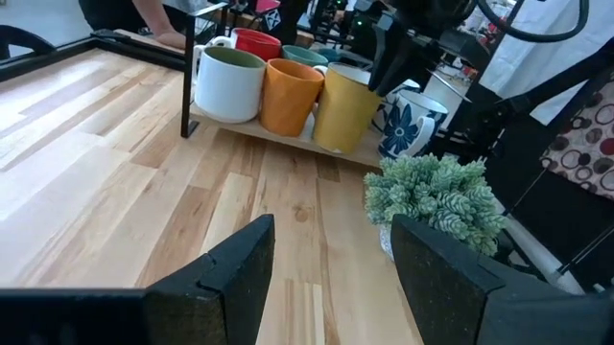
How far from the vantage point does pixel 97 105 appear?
49.5cm

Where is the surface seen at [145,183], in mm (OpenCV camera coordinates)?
(-203, 10, 383)

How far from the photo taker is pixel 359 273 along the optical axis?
36.5 cm

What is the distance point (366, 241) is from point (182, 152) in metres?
0.29

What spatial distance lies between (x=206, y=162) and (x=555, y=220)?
2535 mm

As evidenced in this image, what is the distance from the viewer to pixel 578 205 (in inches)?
78.79

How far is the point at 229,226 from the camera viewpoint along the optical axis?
1.199ft

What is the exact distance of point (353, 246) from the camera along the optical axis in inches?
15.75

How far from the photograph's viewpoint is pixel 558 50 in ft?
7.14

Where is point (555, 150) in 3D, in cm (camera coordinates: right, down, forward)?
(172.9, -17.0, 214.9)

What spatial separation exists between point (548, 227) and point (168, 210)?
2.63m

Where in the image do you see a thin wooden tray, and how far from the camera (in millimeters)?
(287, 137), 500 millimeters

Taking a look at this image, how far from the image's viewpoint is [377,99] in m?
0.47

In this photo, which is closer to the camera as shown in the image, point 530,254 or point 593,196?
point 593,196

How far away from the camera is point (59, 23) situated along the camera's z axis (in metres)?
3.03

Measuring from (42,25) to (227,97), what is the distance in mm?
3598

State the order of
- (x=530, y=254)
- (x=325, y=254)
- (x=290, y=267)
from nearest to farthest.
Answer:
(x=290, y=267) → (x=325, y=254) → (x=530, y=254)
